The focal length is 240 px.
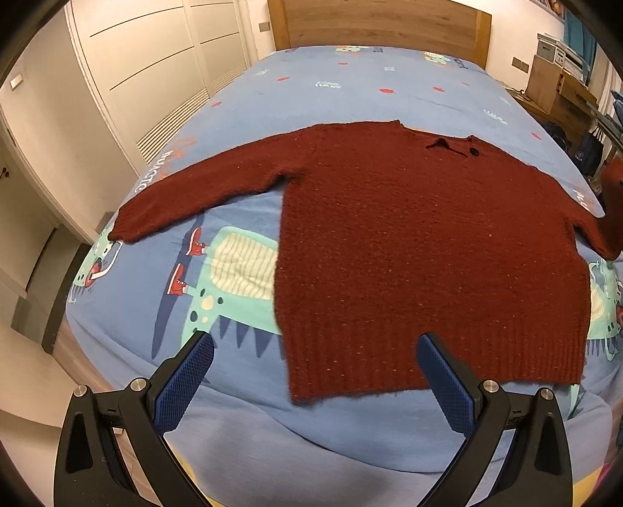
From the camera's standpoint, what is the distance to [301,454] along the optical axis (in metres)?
0.167

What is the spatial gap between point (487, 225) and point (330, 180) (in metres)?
0.228

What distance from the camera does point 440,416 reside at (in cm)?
17.0

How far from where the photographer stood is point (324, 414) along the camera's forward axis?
7.52 inches

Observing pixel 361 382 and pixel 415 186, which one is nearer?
pixel 361 382

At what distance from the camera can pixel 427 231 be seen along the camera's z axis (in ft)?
0.874

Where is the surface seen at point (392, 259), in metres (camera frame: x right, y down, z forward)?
(0.088, 0.006, 0.253)

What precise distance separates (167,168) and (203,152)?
99 millimetres

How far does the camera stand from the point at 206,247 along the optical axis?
0.309m

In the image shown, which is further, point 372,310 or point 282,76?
point 282,76

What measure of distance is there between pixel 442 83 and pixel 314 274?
93.6cm

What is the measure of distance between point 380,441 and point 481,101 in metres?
1.004

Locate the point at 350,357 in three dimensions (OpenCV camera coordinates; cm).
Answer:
(3.6, 9.7, 20.8)

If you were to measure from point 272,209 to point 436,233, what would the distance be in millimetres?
216

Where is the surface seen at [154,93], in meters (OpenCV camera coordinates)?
(-0.735, -0.756, 0.755)

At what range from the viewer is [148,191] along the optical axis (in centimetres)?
40.2

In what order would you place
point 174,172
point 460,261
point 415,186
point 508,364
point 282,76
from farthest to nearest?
point 282,76
point 174,172
point 415,186
point 460,261
point 508,364

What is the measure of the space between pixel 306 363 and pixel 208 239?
21.4 cm

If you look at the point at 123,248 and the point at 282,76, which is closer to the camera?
the point at 123,248

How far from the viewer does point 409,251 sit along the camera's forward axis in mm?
255

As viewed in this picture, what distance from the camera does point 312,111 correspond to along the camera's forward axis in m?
0.493

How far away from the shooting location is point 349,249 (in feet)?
0.872

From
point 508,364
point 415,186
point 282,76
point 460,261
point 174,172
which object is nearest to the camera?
point 508,364
